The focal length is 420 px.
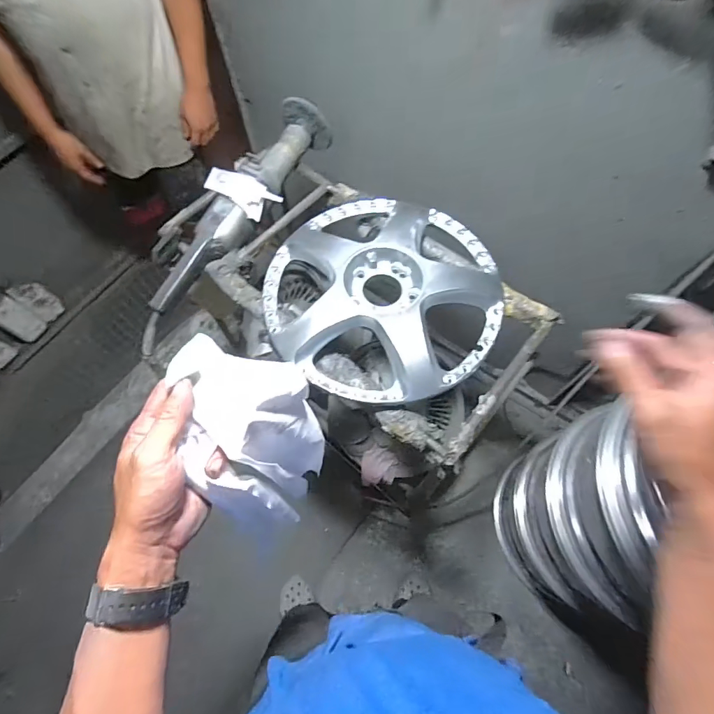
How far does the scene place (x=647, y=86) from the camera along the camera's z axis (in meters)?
0.630

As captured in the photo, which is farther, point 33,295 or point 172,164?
point 33,295

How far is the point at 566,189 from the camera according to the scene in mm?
821

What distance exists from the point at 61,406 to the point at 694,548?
5.964ft

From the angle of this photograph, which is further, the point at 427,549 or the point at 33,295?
the point at 33,295

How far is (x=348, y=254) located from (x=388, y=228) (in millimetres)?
105

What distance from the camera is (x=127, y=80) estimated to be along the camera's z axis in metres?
0.930

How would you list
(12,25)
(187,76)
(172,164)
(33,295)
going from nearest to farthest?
(12,25) → (187,76) → (172,164) → (33,295)

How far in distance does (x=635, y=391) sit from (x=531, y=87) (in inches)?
24.50

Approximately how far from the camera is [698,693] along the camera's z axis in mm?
301

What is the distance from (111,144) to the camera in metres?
1.033

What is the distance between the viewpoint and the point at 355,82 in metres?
0.872

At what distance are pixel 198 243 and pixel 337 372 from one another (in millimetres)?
376

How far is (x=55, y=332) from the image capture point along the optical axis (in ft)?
5.000

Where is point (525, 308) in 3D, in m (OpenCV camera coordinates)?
(0.308, -0.089, 0.759)

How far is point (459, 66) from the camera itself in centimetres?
74.2

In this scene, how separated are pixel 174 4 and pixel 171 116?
0.222 meters

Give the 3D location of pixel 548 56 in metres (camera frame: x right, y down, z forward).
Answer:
(0.305, -0.480, 0.663)

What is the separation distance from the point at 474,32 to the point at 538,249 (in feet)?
1.433

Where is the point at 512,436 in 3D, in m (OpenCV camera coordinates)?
(0.492, 0.253, 1.314)

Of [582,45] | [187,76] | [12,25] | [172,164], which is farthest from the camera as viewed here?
[172,164]

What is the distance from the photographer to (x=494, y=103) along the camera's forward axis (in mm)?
749

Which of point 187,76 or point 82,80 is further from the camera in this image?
point 187,76
